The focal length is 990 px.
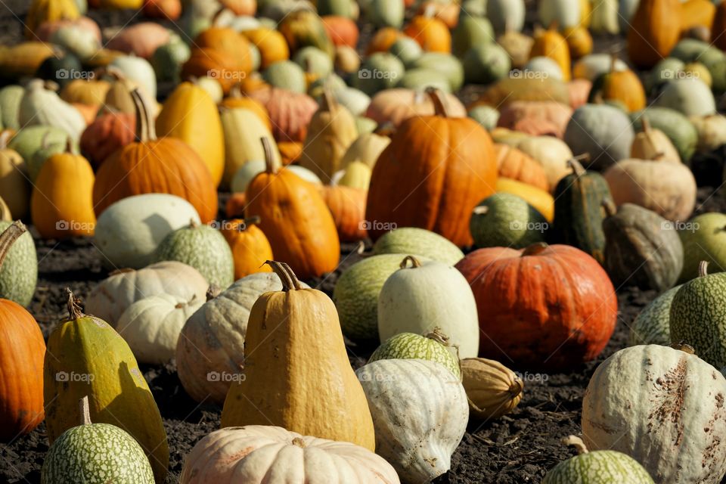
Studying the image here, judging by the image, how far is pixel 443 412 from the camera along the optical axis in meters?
4.00

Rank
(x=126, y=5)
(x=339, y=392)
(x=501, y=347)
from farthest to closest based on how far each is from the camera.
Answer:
1. (x=126, y=5)
2. (x=501, y=347)
3. (x=339, y=392)

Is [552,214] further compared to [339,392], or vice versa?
[552,214]

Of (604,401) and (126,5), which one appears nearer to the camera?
(604,401)

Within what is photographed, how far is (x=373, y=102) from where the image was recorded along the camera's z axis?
1070 cm

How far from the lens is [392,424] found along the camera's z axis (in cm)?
397

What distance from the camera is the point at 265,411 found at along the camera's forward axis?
364cm

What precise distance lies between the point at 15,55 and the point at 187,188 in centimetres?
599

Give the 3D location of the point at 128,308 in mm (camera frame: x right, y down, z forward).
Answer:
(-1278, 360, 5398)

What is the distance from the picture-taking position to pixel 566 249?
5.72 metres

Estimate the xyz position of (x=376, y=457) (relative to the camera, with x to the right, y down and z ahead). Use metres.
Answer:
(0.05, 0.74, 3.40)

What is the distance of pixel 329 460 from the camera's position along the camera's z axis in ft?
10.6

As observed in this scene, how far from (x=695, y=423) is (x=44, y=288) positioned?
14.6 feet

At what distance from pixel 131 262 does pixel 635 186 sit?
395 centimetres

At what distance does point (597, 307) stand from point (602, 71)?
310 inches

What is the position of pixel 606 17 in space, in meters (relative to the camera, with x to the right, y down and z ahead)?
(3.86, -3.56, 15.71)

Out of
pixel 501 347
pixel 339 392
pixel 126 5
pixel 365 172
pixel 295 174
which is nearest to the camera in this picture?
pixel 339 392

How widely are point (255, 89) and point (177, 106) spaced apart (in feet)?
8.49

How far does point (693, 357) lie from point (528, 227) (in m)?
2.94

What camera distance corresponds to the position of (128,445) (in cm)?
345

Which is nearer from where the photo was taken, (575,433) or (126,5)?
(575,433)

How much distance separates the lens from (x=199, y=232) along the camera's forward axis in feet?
20.2

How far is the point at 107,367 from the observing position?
3.75 metres
